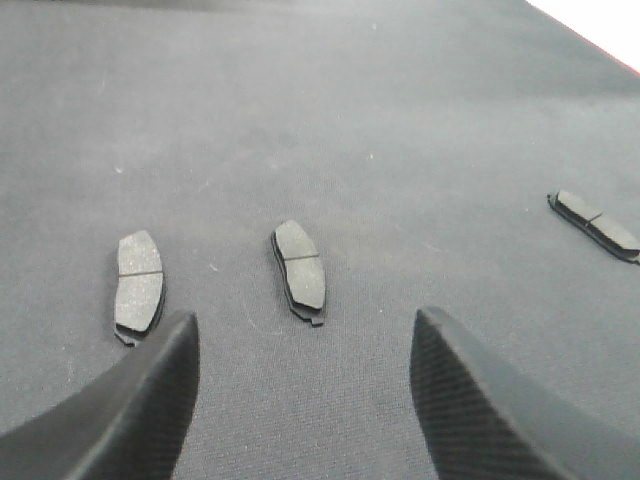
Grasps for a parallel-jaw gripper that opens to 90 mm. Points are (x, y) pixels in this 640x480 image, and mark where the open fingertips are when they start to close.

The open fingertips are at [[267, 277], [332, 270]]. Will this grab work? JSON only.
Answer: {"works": true}

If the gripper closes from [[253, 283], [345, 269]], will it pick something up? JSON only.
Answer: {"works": true}

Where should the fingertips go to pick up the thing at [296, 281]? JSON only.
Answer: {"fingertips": [[268, 271], [330, 265]]}

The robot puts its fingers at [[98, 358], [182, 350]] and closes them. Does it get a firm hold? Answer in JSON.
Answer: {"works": false, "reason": "misses"}

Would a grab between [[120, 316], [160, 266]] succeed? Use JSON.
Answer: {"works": false, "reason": "too_narrow"}

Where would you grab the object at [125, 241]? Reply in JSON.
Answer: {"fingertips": [[104, 288], [178, 282]]}

